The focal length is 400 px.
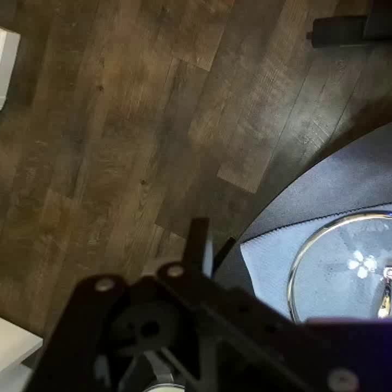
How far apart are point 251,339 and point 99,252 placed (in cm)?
166.5

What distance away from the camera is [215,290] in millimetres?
104

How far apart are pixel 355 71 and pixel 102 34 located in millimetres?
900

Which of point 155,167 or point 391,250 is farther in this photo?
point 155,167

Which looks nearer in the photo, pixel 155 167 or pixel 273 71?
pixel 273 71

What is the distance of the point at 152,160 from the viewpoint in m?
1.53

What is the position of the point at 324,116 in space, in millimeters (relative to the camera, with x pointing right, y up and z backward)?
(418, 259, -1263)

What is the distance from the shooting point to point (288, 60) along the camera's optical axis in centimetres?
127.3

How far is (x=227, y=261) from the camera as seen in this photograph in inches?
23.93

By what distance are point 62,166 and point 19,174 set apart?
20.8 cm

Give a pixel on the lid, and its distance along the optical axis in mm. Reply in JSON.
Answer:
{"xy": [358, 289], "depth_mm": 535}

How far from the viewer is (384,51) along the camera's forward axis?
3.762 ft

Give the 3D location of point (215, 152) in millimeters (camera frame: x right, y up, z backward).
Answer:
(72, 155, -1432)

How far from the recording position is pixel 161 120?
1.49 metres

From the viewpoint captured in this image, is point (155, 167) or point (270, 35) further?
point (155, 167)

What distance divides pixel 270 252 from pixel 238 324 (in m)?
0.49

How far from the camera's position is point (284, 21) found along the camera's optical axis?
4.114 feet

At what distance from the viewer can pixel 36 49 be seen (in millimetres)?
1587
